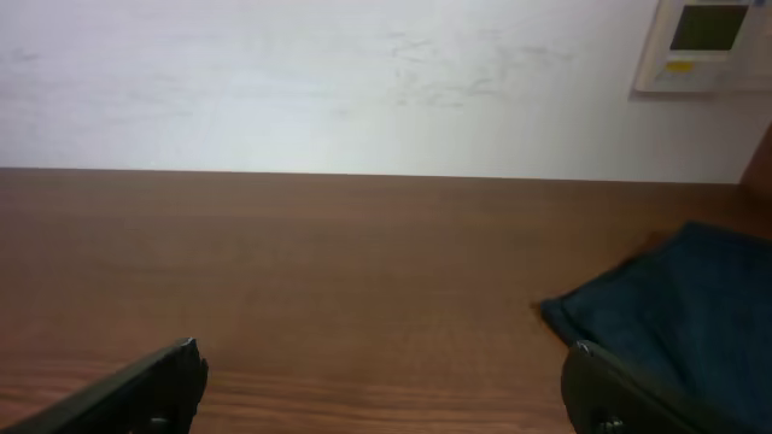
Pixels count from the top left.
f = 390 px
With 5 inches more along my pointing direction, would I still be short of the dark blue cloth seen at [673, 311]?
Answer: yes
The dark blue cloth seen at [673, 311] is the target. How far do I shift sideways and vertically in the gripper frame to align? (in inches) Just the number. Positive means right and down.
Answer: (+10.1, +5.8)
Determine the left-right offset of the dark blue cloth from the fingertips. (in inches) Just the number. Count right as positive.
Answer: +10.1
